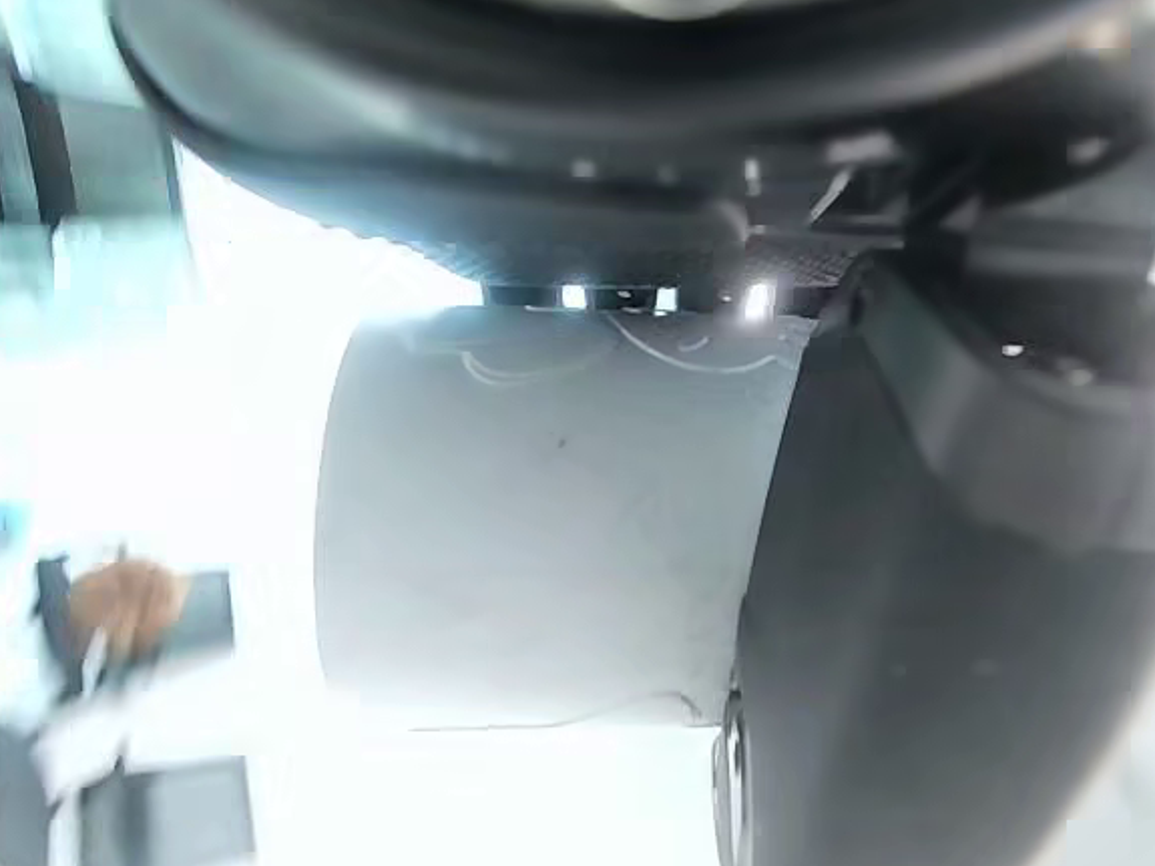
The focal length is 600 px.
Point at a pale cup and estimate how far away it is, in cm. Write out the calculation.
Position in the image: (557, 525)
Edges: (551, 723), (565, 309)
Span in the image = sqrt((565 - 551)^2 + (723 - 309)^2) = 414 px
Physical span ≈ 5.6 cm
Depth = focal length * physical span / span in the image = 600 * 5.6 / 414 = 8.1 cm
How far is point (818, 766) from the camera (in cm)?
6.3
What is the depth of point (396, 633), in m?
0.08
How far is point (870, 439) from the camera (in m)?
0.05
